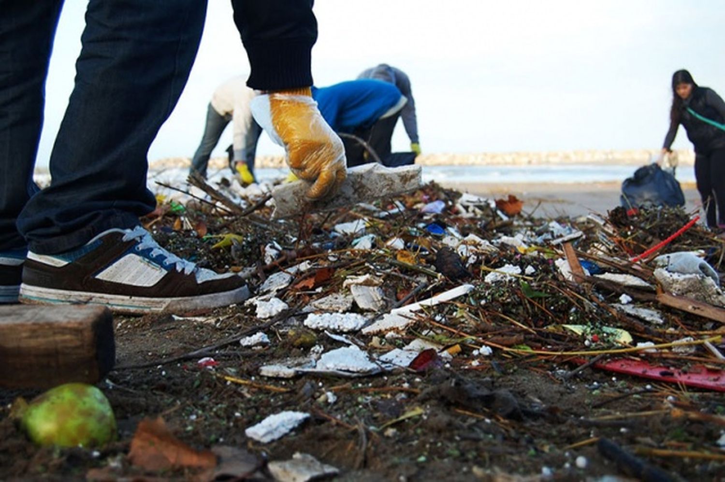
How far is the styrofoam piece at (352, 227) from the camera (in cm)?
345.9
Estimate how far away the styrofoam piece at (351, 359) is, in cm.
163.2
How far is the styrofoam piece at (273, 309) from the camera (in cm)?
219.5
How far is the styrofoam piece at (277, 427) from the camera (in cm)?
125.5
